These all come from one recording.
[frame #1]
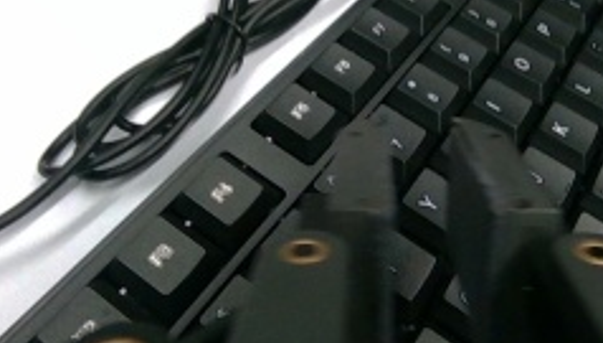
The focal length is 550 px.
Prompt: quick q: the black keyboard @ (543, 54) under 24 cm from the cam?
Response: Yes.

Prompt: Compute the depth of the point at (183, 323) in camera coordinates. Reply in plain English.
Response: The depth at the point at (183, 323) is 11.8 cm.

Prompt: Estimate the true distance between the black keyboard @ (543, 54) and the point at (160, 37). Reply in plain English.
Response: A straight line from the black keyboard @ (543, 54) to the point at (160, 37) would be 12.2 cm long.

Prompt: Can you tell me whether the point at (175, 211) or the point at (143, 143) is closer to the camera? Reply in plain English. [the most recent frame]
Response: Of the point at (143, 143) and the point at (175, 211), the one nearer the lens is the point at (175, 211).

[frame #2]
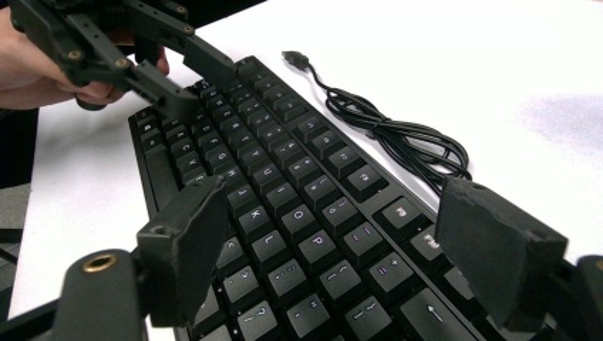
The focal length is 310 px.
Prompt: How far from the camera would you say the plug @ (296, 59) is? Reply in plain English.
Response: The image puts the plug @ (296, 59) at a depth of 29.4 cm.

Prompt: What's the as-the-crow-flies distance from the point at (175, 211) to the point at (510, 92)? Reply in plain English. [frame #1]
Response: From the point at (175, 211) to the point at (510, 92) it is 9.5 cm.

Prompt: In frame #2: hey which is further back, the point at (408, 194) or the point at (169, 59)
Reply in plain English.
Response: Of the two, the point at (408, 194) and the point at (169, 59), the farther is the point at (169, 59).

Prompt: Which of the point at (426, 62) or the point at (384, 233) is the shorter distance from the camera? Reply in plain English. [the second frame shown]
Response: Of the point at (426, 62) and the point at (384, 233), the one in front from the camera's view is the point at (384, 233).

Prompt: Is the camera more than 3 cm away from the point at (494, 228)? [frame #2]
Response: Yes.

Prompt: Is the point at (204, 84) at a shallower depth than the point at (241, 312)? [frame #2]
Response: No.

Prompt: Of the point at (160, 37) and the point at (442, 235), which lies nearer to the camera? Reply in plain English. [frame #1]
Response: Measured from the camera, the closer of the point at (160, 37) and the point at (442, 235) is the point at (442, 235).

